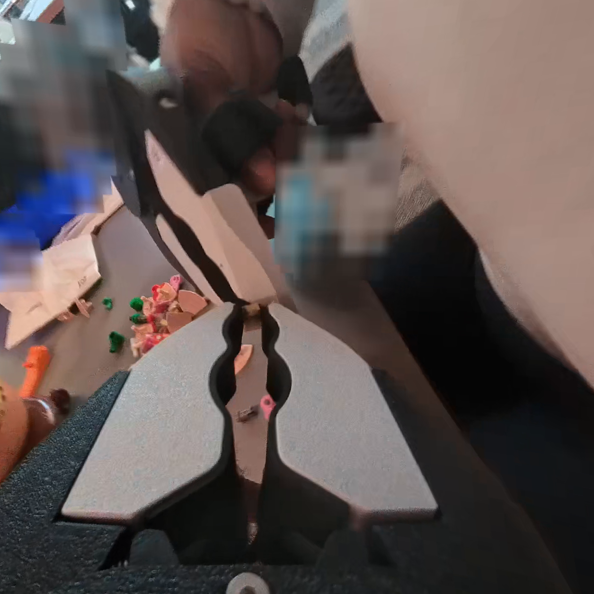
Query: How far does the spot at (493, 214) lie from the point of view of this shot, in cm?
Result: 14.9 cm
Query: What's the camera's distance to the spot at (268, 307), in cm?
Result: 12.1 cm
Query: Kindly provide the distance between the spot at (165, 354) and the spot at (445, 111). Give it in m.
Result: 0.123 m
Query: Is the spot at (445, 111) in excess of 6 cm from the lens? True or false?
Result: true
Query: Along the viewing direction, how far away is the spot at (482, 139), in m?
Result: 0.138 m
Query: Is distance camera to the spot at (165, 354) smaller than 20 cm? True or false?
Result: true
